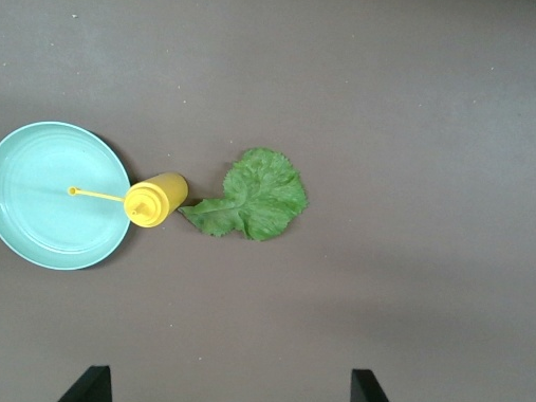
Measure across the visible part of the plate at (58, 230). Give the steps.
Actual span: about 19.9 cm
Opposite edges: (56, 122), (56, 269)
Apparent span = 269 - 122 = 147 px
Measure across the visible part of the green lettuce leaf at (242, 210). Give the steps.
Actual span: about 14.2 cm
Opposite edges: (213, 235), (293, 167)
Apparent span = sqrt((293 - 213)^2 + (235 - 167)^2) = 105 px
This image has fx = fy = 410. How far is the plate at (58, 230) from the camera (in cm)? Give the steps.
Distance = focal length * actual span / apparent span = 410 * 19.9 / 147 = 55.5 cm
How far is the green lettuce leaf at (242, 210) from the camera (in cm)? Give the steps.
Distance = focal length * actual span / apparent span = 410 * 14.2 / 105 = 55.4 cm
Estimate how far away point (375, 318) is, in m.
0.598
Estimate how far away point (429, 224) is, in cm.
56.9
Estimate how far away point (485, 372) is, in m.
0.615
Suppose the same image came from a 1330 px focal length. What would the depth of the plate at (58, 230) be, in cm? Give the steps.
Distance = focal length * actual span / apparent span = 1330 * 19.9 / 147 = 180.0 cm
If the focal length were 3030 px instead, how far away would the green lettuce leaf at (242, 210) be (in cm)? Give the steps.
Distance = focal length * actual span / apparent span = 3030 * 14.2 / 105 = 409.8 cm
